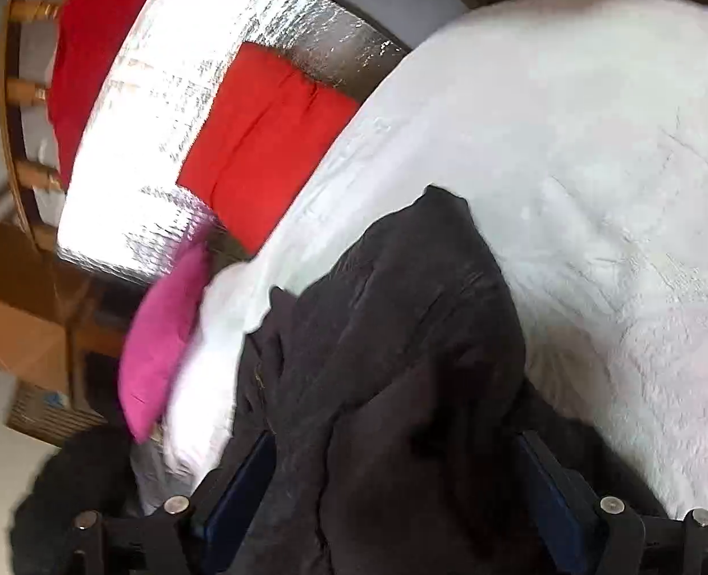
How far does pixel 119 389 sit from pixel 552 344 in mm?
925

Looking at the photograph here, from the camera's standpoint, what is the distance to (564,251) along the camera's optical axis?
165 mm

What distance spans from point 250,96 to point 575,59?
2.269ft

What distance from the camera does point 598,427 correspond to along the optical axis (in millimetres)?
115

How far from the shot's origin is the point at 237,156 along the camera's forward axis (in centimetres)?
74.2

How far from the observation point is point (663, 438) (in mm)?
88

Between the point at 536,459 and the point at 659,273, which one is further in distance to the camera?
the point at 659,273

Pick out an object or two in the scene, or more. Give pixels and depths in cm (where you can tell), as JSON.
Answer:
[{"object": "bed cover", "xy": [639, 160], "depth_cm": 13.9}, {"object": "jacket", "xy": [412, 332]}]

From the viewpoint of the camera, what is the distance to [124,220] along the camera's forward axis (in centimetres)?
89.4

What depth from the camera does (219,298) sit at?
0.670 m

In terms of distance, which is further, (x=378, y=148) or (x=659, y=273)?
(x=378, y=148)

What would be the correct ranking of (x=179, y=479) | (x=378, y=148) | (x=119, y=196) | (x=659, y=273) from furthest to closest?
(x=119, y=196) → (x=179, y=479) → (x=378, y=148) → (x=659, y=273)

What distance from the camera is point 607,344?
127 mm

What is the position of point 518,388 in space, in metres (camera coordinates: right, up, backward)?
(0.072, -0.043, -0.137)

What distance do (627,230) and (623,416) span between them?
0.092m

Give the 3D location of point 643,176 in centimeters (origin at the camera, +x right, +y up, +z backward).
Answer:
(15.1, 6.7, -13.5)

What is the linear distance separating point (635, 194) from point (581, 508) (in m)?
0.162

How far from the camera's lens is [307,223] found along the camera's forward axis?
0.500m
